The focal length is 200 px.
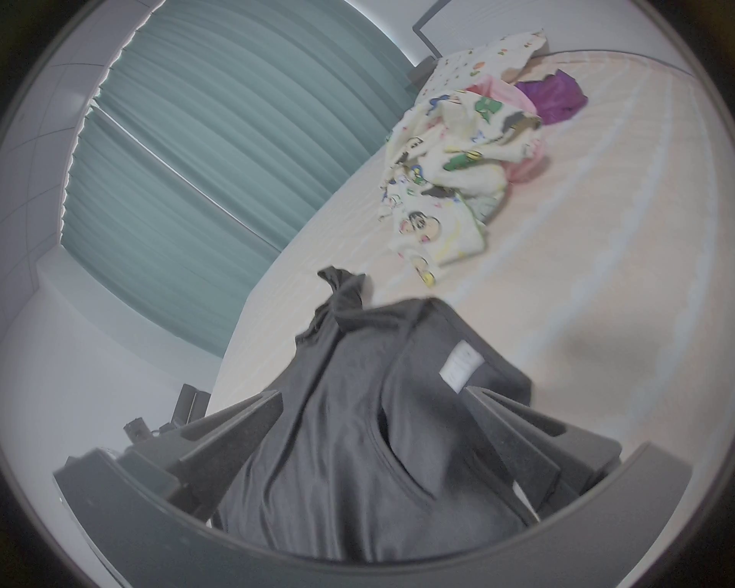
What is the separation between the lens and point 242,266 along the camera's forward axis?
59.18 inches

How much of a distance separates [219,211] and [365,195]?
1317 millimetres

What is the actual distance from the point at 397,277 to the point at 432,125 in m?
0.21

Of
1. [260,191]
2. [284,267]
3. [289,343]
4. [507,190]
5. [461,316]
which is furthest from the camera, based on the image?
[260,191]

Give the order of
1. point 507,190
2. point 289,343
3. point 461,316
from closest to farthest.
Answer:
point 461,316 < point 507,190 < point 289,343

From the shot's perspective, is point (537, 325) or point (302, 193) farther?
point (302, 193)

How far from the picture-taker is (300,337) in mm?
298

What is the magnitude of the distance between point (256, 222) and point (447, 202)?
1.53 metres

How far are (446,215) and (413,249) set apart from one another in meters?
0.05

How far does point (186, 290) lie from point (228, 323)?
544 millimetres

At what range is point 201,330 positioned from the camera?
5.833 ft

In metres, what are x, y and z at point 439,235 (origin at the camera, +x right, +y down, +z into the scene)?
(0.071, -0.058, 0.182)

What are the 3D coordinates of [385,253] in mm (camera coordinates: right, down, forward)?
(28, -61, 292)

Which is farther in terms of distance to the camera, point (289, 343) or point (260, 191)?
point (260, 191)

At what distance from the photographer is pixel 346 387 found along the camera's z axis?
19.2 cm

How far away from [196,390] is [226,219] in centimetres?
175.7

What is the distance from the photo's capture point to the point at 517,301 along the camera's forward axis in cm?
12.9

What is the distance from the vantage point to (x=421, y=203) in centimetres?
20.2

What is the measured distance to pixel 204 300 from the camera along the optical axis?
1591 millimetres

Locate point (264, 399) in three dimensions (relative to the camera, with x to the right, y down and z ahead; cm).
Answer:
(-4.6, 4.7, 7.6)

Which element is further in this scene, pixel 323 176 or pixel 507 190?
pixel 323 176

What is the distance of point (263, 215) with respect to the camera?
4.317ft

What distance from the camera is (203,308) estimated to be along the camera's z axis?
64.45 inches
